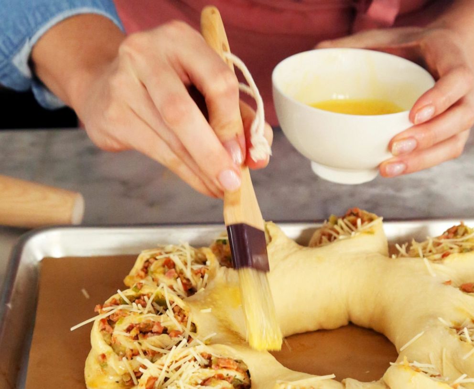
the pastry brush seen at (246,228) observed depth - 48.4 cm
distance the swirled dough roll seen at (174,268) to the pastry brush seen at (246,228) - 8.7 cm
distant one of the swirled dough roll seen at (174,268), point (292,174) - point (292,174)
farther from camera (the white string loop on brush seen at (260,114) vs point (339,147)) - point (339,147)
